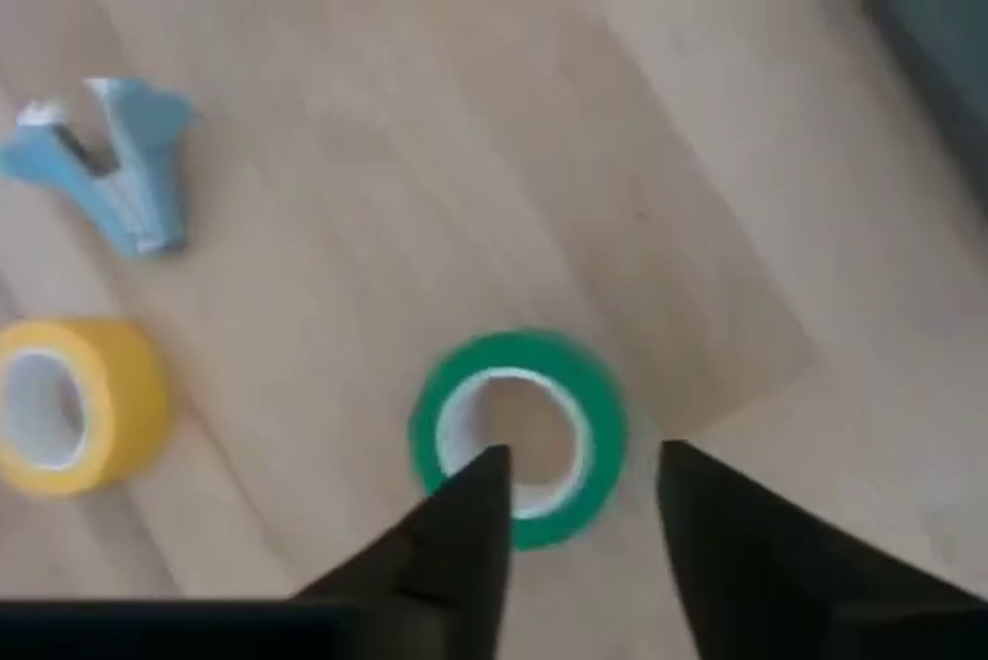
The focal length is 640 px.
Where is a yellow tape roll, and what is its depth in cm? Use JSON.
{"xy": [32, 393], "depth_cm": 23.2}
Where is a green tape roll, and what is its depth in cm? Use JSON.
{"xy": [534, 355], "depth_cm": 17.6}
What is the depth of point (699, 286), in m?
0.184
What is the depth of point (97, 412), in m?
0.210
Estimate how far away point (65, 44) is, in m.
0.230
